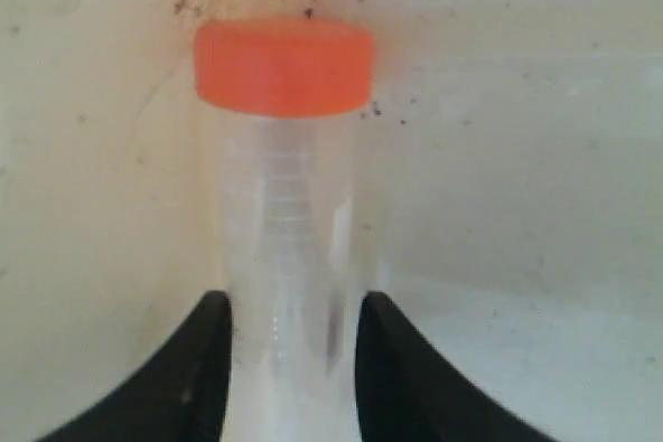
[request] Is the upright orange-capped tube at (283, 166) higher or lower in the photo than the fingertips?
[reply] higher
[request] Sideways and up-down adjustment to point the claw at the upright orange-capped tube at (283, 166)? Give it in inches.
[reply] 0.1 inches left / 1.6 inches up
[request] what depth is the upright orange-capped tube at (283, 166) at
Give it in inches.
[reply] 3.9 inches
